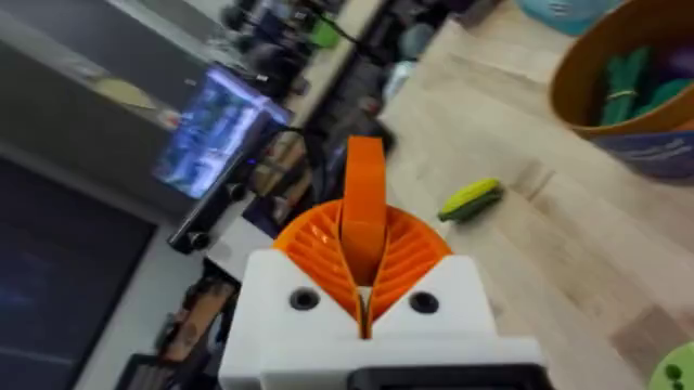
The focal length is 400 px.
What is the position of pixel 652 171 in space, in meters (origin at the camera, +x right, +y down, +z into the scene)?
(0.257, -0.015, 0.338)

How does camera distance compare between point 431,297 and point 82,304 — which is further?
point 82,304

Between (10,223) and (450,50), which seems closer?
(450,50)

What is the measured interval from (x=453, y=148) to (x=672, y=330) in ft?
1.306

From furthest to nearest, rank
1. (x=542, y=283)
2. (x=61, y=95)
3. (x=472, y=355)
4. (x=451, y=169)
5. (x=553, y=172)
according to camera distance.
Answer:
(x=61, y=95), (x=451, y=169), (x=553, y=172), (x=542, y=283), (x=472, y=355)

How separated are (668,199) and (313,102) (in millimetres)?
1442

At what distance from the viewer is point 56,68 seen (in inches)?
122.33

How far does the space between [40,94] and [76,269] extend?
140.2cm

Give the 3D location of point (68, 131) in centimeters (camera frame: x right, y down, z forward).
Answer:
(-232.2, -47.6, 325.0)

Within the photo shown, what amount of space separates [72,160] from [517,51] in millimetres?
3763

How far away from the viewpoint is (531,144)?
0.499 metres

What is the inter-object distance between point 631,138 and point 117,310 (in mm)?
3589

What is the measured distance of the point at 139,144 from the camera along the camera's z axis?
11.299 feet

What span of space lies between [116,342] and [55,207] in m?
1.210

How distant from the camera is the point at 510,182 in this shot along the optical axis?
1.638 feet

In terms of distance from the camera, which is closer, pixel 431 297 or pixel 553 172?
pixel 431 297

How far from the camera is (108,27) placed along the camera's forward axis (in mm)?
3177

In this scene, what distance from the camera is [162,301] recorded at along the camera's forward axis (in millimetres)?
3346

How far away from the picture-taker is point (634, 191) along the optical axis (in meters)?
0.362

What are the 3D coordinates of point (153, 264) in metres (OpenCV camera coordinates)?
(-1.739, 0.664, 3.477)

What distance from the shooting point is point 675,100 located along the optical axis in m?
0.261

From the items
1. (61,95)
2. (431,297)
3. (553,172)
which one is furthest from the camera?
(61,95)

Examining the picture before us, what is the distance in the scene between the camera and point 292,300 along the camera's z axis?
111mm
